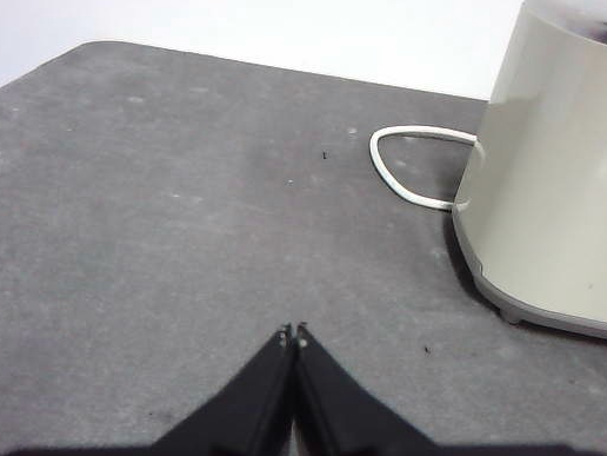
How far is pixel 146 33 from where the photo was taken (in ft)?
2.385

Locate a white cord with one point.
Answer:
(382,167)

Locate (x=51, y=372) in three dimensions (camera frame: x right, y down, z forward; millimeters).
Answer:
(-122, 70, 255)

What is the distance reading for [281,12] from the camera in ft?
2.337

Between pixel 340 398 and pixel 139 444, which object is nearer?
pixel 340 398

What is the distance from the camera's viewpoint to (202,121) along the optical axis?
1.782 feet

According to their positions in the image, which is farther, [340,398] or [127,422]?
[127,422]

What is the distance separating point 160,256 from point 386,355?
15.6 centimetres

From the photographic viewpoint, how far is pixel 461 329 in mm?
329

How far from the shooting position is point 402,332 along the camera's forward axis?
1.044 feet

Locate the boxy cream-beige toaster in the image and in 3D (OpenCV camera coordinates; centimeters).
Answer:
(566, 164), at (13.7, -3.3, 28.3)

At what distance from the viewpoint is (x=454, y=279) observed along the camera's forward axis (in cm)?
37.3

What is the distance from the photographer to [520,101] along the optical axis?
315 millimetres

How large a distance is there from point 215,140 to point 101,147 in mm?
104

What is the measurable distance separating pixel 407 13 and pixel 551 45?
1.535ft

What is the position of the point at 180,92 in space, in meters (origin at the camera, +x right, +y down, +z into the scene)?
(-0.139, -0.153, 0.604)

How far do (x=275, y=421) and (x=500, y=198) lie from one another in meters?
0.266

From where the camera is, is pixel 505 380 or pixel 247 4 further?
pixel 247 4

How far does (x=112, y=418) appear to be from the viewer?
0.240 metres
